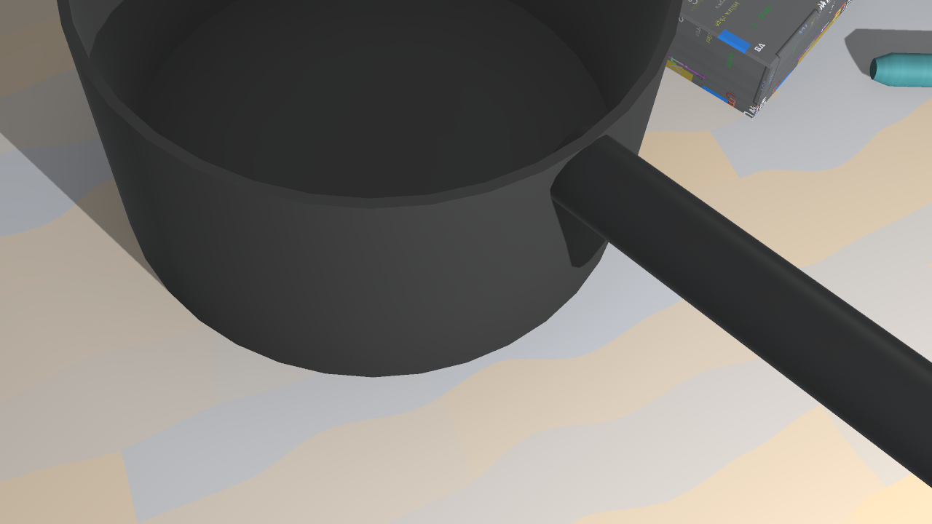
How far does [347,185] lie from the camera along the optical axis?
17.48 inches

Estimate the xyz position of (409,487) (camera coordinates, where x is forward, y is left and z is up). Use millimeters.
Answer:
(395, 16, -65)

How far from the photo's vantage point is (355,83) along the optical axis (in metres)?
0.466

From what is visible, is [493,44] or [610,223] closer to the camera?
[610,223]

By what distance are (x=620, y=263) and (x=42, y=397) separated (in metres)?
0.181

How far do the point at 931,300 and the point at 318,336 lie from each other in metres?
0.195

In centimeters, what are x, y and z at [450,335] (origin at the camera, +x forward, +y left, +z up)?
(39.7, 0.5, -2.1)

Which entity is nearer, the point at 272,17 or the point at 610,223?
the point at 610,223

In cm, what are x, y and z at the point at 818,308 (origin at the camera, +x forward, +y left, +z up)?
(30.7, -7.8, -1.0)

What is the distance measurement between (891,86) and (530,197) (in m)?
0.194

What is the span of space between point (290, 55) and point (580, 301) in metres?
0.133

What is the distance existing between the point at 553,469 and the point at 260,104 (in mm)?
158

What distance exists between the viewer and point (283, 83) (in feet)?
1.524

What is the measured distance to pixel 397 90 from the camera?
46.5cm

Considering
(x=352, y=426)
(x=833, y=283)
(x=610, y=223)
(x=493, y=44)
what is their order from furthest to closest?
(x=493, y=44), (x=833, y=283), (x=352, y=426), (x=610, y=223)

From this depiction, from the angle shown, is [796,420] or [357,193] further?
[357,193]

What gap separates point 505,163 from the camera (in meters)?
0.452

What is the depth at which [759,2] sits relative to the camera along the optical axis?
1.515ft

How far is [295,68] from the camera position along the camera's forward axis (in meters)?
0.468

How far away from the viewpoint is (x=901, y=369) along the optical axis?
0.295 metres

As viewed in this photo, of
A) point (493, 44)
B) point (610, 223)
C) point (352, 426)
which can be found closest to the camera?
point (610, 223)

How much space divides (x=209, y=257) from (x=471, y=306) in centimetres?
7.3

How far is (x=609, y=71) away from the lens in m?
0.456
